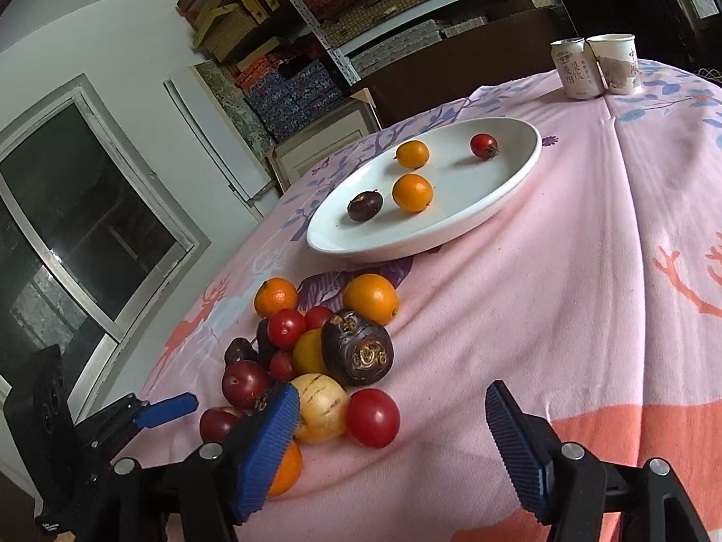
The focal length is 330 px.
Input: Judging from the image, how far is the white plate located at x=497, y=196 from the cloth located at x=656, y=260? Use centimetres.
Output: 11.3 cm
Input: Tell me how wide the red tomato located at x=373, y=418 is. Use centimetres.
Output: 2.8 cm
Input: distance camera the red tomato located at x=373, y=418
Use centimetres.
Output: 15.0 cm
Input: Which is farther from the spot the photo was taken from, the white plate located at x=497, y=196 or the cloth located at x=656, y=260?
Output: The white plate
